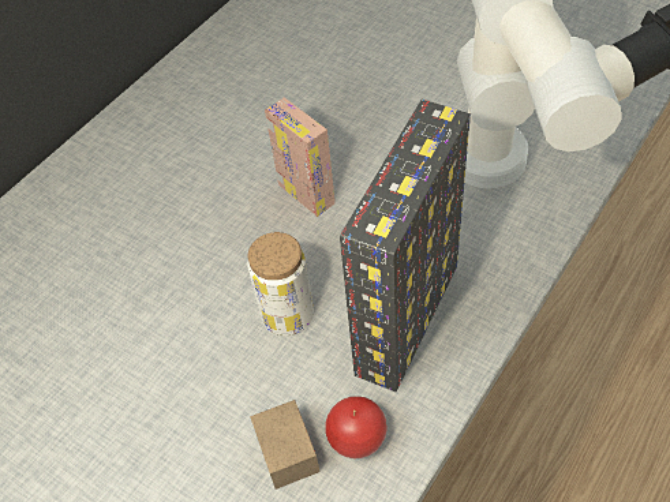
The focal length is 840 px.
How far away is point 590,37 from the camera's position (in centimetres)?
143.9

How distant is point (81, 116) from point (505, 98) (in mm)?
688

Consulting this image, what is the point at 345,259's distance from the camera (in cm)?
87.2

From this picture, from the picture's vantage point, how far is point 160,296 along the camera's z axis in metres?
1.179

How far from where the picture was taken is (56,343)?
45.14 inches

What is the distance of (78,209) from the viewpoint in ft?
4.204

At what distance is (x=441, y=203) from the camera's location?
94.6cm

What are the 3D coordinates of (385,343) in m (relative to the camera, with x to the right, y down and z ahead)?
(0.059, 0.107, 0.975)

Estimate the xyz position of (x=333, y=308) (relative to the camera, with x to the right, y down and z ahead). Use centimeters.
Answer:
(-0.1, 7.9, 114.7)

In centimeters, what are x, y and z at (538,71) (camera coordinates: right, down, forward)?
(24.1, -21.2, 98.1)

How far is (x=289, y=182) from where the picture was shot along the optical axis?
4.076 ft

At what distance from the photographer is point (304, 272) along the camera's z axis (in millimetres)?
1047

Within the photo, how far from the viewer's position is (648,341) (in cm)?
208.8
